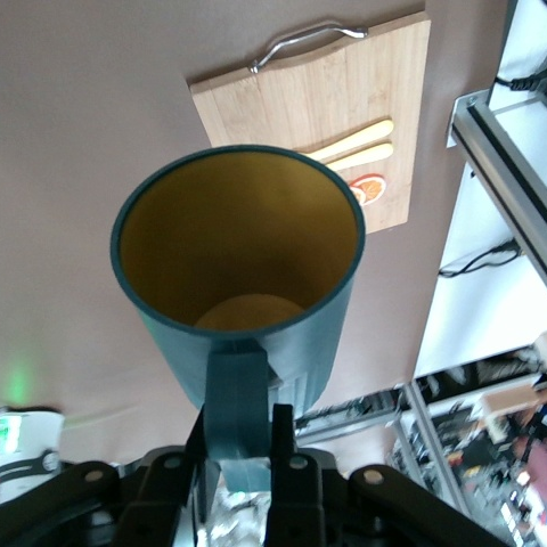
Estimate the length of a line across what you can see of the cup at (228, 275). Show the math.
Actual span ≈ 10.3 cm
Endpoints: (194, 404), (263, 146)
Apparent span = sqrt((263 - 194)^2 + (404 - 146)^2) = 267 px
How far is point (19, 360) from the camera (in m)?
0.81
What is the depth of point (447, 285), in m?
0.98
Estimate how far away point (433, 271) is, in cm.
90.3
